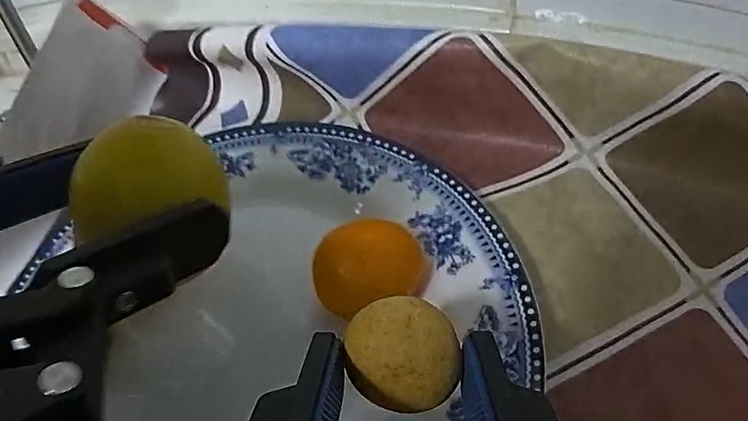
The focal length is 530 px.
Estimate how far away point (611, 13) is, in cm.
19.5
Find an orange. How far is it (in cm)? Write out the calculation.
Location: (362, 259)
Endpoints: (313, 284), (419, 244)
Apparent span = sqrt((419 - 313)**2 + (284 - 244)**2) = 113 px
True span ~ 3.6 cm
Depth = focal length * true span / apparent span = 530 * 3.6 / 113 = 16.9 cm
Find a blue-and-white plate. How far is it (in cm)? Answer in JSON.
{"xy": [188, 371], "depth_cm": 16.7}
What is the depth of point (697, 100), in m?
0.174
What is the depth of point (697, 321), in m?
0.154
